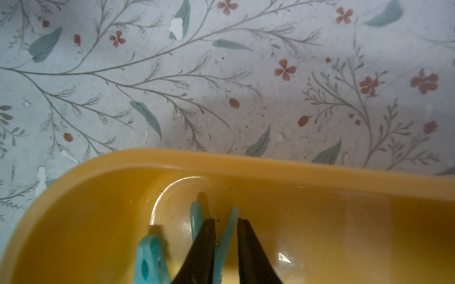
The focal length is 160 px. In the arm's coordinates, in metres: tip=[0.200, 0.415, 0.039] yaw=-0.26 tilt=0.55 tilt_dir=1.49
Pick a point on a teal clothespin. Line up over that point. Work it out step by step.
Teal clothespin: pixel (228, 236)
Going straight down, the gripper lands at: (228, 221)
Offset right in the picture ≈ 0.000 m
Offset up in the picture ≈ -0.009 m
Picture right, in the arm's axes = (cos(yaw), sin(yaw)) = (cos(-0.26), sin(-0.26)) = (0.966, -0.257)
Picture up, in the arm's axes = (-sin(yaw), cos(yaw)) = (0.257, 0.966)
Move = offset right * picture right + offset up * picture up = 0.000 * (0.966, -0.257) + (-0.009) * (0.257, 0.966) = (-0.002, -0.009) m
Target = tip + move = (0.200, 0.415) + (-0.002, -0.009) = (0.198, 0.406) m
Distance to move = sqrt((-0.002)^2 + (-0.009)^2) = 0.009 m
Already lined up (within 0.02 m)? 0.009 < 0.02, so yes
